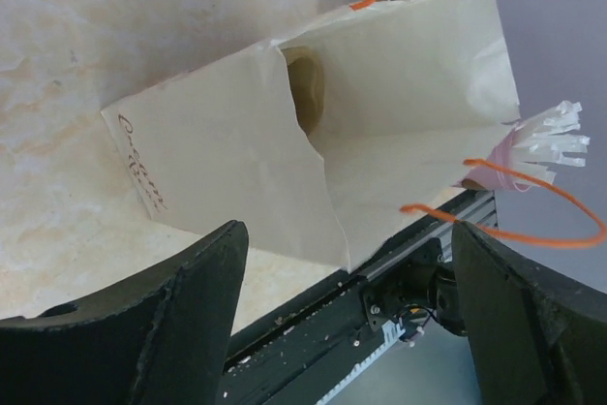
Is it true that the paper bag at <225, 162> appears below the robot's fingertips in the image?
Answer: No
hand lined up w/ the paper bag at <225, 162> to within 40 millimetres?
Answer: No
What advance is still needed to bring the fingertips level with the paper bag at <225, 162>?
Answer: Around 8.2 centimetres
